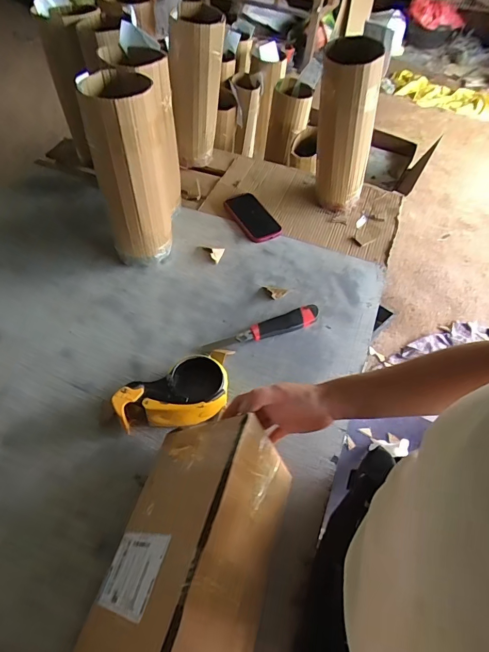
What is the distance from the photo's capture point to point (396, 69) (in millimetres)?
2287

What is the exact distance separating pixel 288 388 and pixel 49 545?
38.4 cm

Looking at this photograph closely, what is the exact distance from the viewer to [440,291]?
1.699 m

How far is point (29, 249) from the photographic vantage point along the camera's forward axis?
811mm

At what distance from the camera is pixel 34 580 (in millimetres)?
484

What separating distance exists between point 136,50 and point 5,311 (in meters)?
0.522

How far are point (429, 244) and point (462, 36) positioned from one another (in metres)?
1.199

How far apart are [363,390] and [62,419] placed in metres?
0.458

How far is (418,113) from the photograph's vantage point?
2.311 meters

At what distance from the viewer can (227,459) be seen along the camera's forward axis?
396 millimetres

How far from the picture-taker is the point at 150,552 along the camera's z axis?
404 mm

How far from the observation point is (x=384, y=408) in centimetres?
42.3

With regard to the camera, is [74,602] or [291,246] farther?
[291,246]

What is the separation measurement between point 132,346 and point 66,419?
0.518 ft

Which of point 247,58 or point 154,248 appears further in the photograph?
point 247,58

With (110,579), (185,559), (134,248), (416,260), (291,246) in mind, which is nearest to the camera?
(185,559)

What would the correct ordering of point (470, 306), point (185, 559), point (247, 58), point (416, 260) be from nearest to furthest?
1. point (185, 559)
2. point (247, 58)
3. point (470, 306)
4. point (416, 260)

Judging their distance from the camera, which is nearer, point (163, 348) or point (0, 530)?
point (0, 530)

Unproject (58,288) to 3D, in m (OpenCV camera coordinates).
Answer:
(-0.368, -0.075, 0.756)

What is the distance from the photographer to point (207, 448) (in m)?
0.436

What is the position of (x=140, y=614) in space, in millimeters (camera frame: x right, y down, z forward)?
(-97, 268, 357)

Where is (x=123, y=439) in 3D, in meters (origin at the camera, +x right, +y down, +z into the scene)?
(-0.184, 0.171, 0.581)

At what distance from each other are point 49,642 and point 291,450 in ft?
1.228
